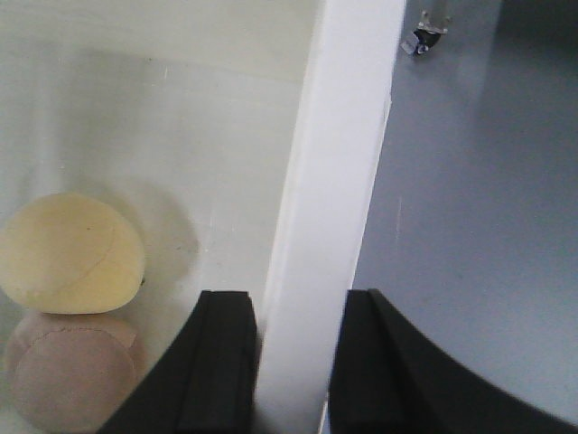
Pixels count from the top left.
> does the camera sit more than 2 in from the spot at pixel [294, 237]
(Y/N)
Y
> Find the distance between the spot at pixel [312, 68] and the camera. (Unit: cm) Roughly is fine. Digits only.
10
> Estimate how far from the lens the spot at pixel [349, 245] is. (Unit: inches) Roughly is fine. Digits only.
4
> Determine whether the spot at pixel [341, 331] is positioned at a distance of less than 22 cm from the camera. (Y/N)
Y
